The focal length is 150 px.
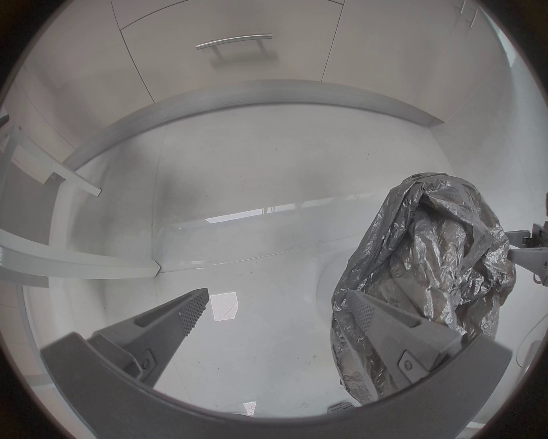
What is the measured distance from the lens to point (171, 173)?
12.70 inches

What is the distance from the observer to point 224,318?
244mm

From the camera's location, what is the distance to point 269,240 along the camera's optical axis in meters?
0.292

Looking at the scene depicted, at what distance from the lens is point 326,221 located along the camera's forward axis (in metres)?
0.311

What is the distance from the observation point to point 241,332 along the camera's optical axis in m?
0.238

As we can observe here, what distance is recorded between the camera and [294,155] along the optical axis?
13.95 inches

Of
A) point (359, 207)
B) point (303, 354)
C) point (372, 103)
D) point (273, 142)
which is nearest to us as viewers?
point (303, 354)

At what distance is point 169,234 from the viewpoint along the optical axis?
281 mm

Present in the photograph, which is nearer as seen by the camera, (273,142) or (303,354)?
(303,354)

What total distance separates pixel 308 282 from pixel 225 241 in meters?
0.183

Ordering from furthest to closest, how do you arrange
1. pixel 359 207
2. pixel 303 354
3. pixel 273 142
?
pixel 273 142 > pixel 359 207 > pixel 303 354

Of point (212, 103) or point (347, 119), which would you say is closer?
point (212, 103)

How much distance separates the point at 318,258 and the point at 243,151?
1.002ft

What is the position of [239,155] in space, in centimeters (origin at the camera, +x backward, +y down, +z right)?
(-34.6, -15.9, -8.2)

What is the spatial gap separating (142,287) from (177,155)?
0.337 meters

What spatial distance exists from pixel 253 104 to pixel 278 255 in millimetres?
471

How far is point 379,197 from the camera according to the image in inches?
13.35

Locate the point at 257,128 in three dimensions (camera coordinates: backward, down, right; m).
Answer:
(-0.376, -0.257, -0.043)

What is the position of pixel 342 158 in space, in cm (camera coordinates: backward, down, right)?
(-36.4, -16.5, 18.8)

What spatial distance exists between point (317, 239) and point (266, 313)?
178 millimetres

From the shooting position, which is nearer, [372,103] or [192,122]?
[192,122]

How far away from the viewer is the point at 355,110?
17.58 inches

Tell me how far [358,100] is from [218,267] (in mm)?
701
